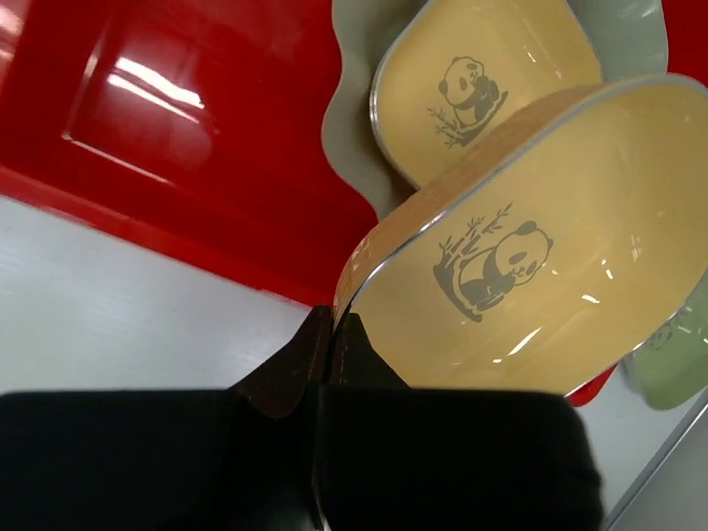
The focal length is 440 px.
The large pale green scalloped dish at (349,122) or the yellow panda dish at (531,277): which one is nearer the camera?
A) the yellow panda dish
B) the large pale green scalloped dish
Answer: A)
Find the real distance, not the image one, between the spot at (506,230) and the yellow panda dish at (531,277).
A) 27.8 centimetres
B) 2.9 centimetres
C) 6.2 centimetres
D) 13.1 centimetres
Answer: B)
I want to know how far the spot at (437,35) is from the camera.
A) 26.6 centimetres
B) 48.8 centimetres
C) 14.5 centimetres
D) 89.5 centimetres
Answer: A)
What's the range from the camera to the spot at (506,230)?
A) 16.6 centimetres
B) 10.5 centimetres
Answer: A)
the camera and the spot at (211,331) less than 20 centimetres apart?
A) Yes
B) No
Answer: B)
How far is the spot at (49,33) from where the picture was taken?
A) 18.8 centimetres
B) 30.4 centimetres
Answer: A)
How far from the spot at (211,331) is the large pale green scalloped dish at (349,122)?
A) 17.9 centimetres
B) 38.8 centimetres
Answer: A)
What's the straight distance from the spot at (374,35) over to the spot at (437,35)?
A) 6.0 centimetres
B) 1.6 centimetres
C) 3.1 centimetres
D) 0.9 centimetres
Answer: A)
